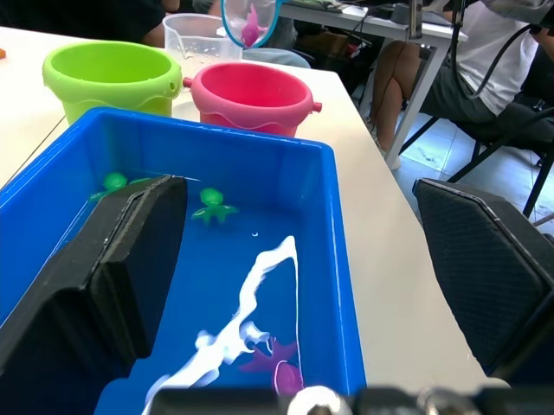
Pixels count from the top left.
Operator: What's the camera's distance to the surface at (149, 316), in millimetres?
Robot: 68 millimetres
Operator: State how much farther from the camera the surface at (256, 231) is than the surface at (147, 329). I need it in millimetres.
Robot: 222 millimetres
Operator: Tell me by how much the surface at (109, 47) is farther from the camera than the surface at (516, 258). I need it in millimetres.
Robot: 287 millimetres
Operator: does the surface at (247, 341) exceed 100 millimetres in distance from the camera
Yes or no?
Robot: yes
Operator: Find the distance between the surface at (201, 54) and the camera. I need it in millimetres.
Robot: 444 millimetres
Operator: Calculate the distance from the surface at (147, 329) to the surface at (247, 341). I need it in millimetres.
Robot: 149 millimetres
